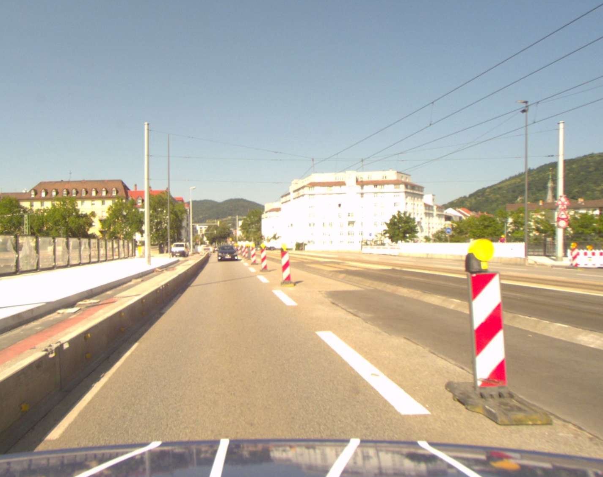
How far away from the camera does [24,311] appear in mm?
7988

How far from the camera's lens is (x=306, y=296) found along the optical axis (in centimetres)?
1175

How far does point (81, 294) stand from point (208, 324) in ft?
19.4

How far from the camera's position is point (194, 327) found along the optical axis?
7.43 metres

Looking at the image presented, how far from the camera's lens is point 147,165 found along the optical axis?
24681 mm

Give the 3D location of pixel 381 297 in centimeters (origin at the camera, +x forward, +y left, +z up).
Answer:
(1137, -207, -166)

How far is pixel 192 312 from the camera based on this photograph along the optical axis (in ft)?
29.3

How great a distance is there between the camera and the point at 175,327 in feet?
24.0

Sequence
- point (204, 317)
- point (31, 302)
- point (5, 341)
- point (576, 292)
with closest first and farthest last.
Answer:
point (5, 341)
point (204, 317)
point (31, 302)
point (576, 292)

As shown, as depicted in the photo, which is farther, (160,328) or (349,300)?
(349,300)

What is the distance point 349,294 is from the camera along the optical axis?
1208cm

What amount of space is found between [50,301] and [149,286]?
530 cm

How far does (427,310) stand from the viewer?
9.42m

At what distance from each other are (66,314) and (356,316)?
7.23 metres

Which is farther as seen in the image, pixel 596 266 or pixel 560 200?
pixel 560 200

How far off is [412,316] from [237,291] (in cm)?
623

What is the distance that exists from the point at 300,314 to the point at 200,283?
7.76m

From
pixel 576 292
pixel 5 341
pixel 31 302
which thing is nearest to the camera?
pixel 5 341

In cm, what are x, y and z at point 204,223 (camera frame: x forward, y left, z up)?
(6885, 1819, 275)

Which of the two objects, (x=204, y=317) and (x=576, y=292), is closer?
(x=204, y=317)

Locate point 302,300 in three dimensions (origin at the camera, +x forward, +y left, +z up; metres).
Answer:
(10.84, 0.07, -1.73)

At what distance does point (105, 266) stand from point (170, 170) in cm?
1511

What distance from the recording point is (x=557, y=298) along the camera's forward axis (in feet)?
34.3
